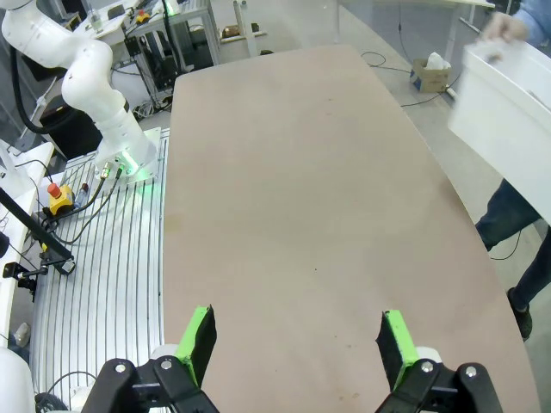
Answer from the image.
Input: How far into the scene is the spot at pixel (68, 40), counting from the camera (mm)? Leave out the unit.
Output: 554
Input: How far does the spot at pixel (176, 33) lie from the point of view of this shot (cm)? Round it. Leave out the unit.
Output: 226
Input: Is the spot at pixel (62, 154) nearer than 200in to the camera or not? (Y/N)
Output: Y
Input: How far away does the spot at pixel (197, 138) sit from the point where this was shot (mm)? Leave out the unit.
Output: 741
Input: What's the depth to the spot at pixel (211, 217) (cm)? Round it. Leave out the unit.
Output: 61
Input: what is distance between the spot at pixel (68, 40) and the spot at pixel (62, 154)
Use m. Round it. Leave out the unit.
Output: 1.93
